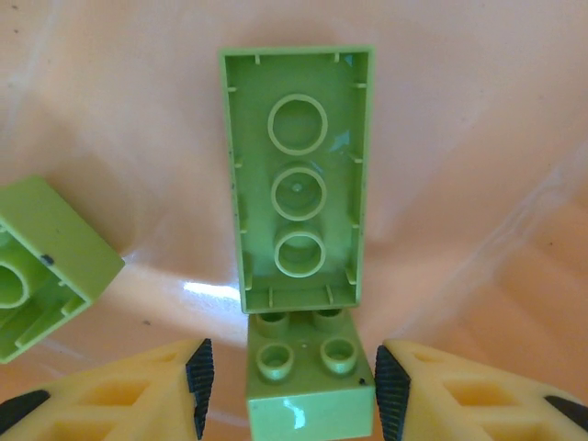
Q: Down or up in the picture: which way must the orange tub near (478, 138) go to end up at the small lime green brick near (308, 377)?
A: Down.
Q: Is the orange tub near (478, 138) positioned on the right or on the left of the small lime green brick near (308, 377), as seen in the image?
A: Right.
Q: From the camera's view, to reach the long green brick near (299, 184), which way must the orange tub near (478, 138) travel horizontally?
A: Left.
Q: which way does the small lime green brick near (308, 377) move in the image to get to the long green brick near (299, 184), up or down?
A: Up.
